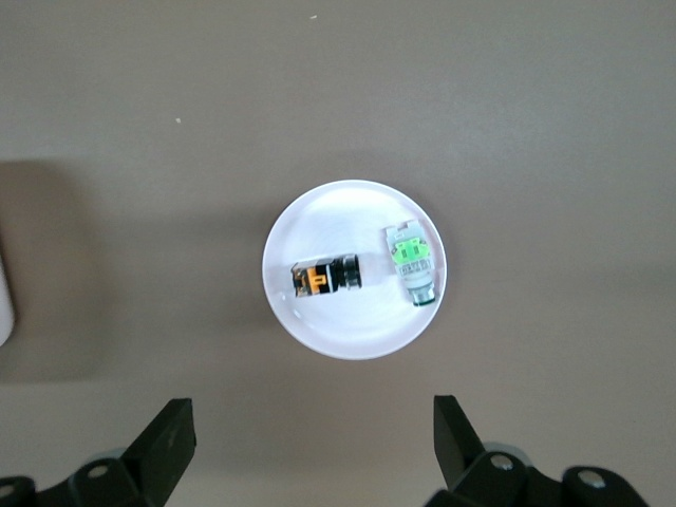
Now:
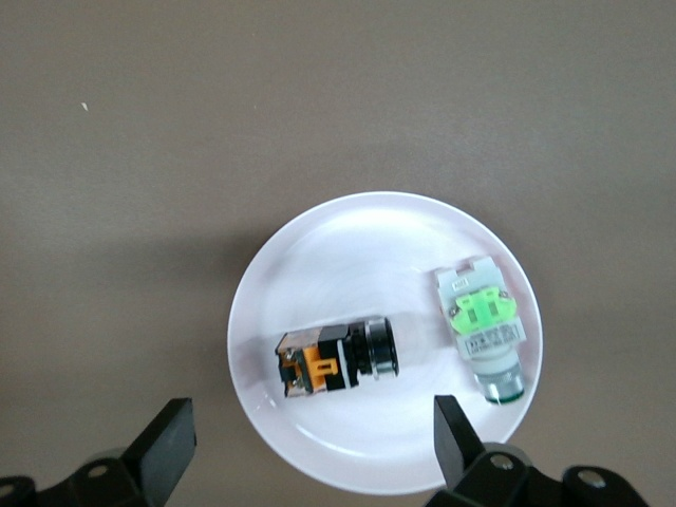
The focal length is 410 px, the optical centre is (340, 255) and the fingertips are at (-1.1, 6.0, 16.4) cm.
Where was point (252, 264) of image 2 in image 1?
[278, 221]
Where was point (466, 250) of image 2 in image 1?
[405, 216]
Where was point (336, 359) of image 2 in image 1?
[325, 275]
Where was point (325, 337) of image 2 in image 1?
[320, 263]
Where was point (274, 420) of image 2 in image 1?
[289, 313]
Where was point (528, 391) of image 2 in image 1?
[438, 299]
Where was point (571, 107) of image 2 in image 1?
[473, 131]
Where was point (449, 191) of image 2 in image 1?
[398, 180]
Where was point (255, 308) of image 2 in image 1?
[279, 247]
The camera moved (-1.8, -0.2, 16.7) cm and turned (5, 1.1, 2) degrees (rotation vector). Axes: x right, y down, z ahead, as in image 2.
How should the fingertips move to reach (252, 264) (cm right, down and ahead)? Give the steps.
In image 1: (278, 221)
Lens distortion: small, but the parallax is too slight for a reliable depth
Depth by eye ≈ 23.7 cm
Right of the camera = (x − centre x) × depth ÷ focal length = (252 − 340) × 23.7 ÷ 410 = -5.1 cm
Down from the camera = (y − centre y) × depth ÷ focal length = (264 − 255) × 23.7 ÷ 410 = 0.5 cm
Offset = (right, down, depth) − fingertips = (-5.1, 0.5, 23.7) − (-1.1, 6.0, 16.4) = (-4.0, -5.5, 7.3) cm
Between the fingers? no
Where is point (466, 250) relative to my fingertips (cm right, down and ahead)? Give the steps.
In image 1: (405, 216)
Lens distortion: small
With the camera's turn undone = (405, 216) rotated by (-5, -1.1, -2) degrees = (396, 250)
Parallax in x = 396 − 466 = -70 px
Pixels from centre = 396 − 340 = 56 px
Depth = (focal length × move right − pixels from centre × move ahead) ÷ parallax = (410 × (-1.8) − 56 × 16.7) ÷ (-70) = (-738 − 935.2) ÷ (-70) = -1673.2 ÷ (-70) = 23.9 cm
Right of the camera = (x − centre x) × depth ÷ focal length = (466 − 340) × 23.9 ÷ 410 = 7.3 cm
Down from the camera = (y − centre y) × depth ÷ focal length = (250 − 255) × 23.9 ÷ 410 = -0.3 cm
Offset = (right, down, depth) − fingertips = (7.3, -0.3, 23.9) − (-1.1, 6.0, 16.4) = (8.4, -6.3, 7.5) cm
Between the fingers? no
